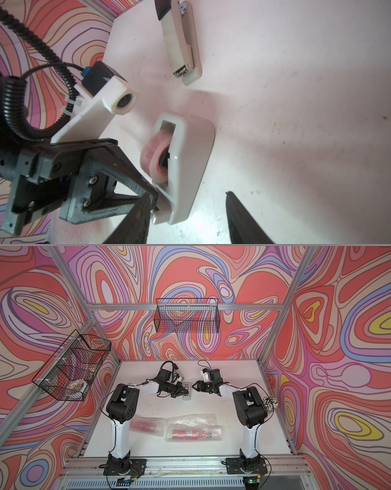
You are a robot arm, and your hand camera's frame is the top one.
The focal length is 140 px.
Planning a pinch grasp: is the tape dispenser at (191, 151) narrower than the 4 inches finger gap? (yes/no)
yes
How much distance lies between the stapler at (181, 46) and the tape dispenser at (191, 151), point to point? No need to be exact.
5 inches
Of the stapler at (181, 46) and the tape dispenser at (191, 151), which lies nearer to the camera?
the tape dispenser
